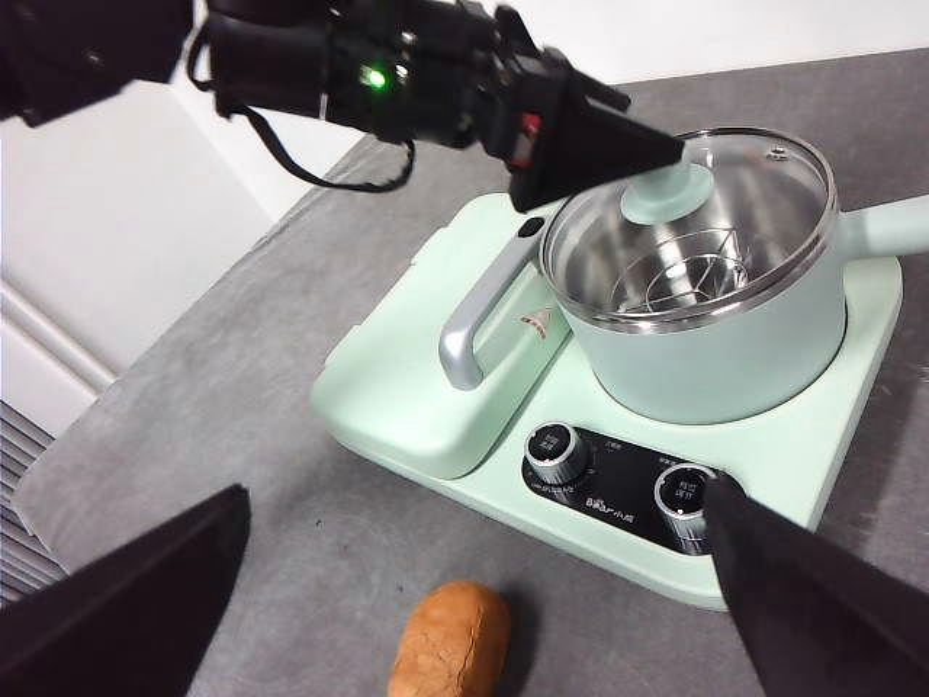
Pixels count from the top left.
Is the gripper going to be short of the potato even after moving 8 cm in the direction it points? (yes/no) yes
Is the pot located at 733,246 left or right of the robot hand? right
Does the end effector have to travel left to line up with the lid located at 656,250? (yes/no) no
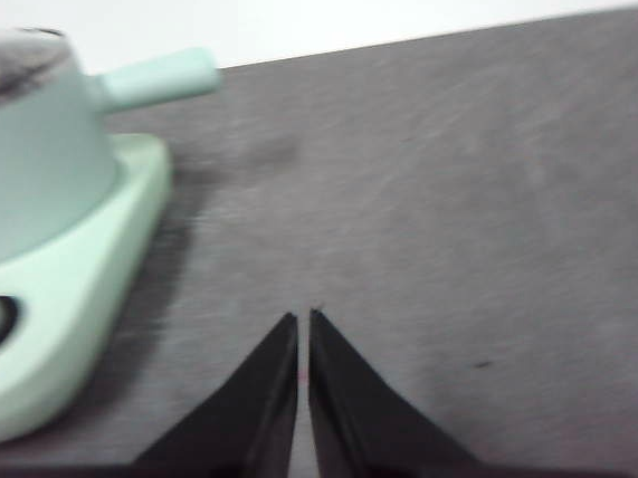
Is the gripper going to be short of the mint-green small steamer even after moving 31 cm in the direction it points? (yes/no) no
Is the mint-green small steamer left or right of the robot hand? left
